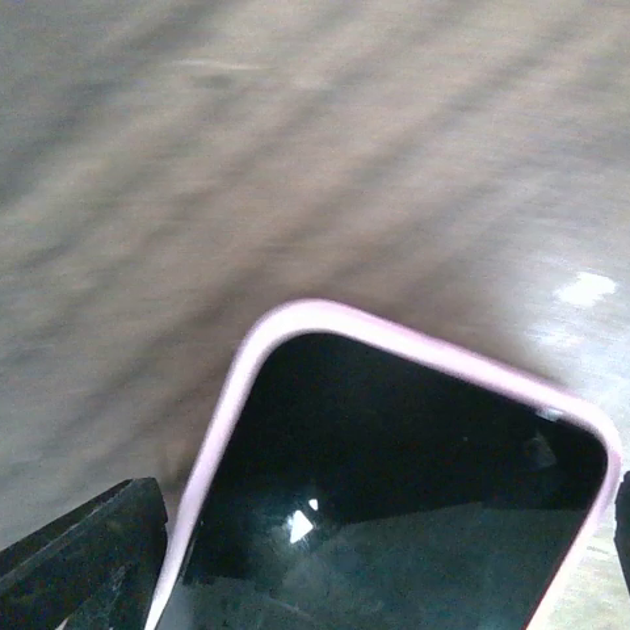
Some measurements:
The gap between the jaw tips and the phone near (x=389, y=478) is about 0.5 cm.
